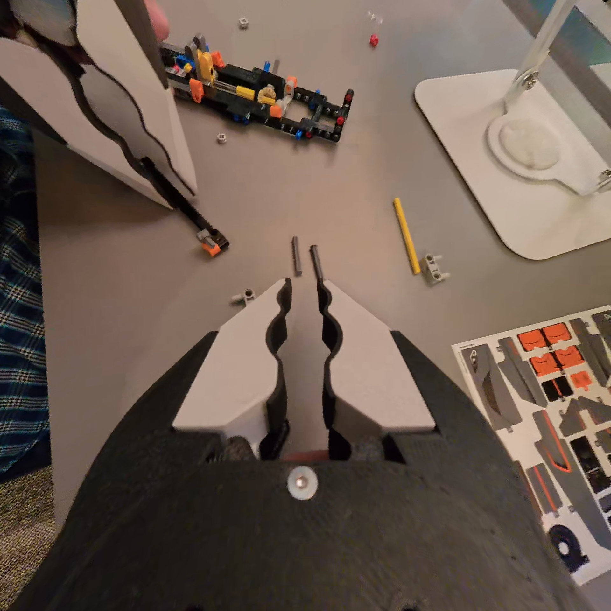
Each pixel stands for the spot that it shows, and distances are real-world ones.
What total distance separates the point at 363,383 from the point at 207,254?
162 mm

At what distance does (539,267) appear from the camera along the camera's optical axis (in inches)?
8.78

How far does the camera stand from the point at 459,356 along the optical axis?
0.190 metres

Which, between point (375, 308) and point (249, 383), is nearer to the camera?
point (249, 383)

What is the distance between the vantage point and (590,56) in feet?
1.107

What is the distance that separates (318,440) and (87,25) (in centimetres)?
25.1

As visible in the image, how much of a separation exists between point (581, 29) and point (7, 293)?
0.727m

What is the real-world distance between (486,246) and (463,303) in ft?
0.205

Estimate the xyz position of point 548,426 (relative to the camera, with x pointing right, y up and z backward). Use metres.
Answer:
(0.171, -0.085, -0.181)

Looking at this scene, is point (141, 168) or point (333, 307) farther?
point (141, 168)

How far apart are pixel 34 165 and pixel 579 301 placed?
464mm

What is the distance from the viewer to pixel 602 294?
8.71 inches

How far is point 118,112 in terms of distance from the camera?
22.5cm

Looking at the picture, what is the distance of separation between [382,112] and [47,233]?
12.29 inches

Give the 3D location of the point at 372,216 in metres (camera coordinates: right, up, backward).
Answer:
(0.058, 0.077, -0.221)

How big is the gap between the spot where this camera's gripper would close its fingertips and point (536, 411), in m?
0.190

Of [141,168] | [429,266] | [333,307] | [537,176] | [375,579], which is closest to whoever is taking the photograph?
[375,579]

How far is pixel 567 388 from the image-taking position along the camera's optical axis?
191 mm

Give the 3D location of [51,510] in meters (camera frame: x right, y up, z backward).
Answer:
(-0.706, -0.569, -0.713)

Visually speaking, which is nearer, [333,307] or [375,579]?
[375,579]

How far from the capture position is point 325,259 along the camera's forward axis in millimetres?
203

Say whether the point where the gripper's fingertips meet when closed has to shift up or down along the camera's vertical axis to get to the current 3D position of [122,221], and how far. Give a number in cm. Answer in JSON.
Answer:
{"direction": "up", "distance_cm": 4.8}

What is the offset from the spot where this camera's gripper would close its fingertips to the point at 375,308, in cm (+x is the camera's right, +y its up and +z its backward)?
(5.3, -1.7, -4.2)

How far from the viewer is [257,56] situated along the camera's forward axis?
268mm

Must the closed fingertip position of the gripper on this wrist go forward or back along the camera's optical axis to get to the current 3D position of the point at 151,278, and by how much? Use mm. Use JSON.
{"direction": "forward", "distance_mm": 30}

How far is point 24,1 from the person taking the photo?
120 mm

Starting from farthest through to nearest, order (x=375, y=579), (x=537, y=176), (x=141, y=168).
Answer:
(x=537, y=176) > (x=141, y=168) > (x=375, y=579)
